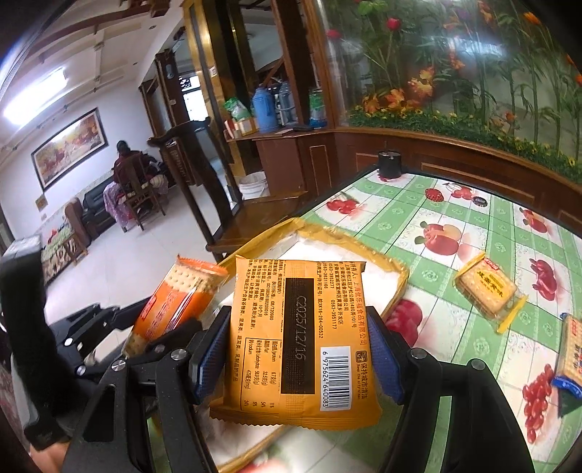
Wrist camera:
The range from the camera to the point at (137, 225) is 272.4 cm.
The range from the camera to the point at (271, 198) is 114.9 cm.
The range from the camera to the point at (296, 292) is 11.2 cm.
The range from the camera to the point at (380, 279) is 25.6 cm.
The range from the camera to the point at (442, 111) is 79.4 cm.
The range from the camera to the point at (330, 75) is 102.7 cm.
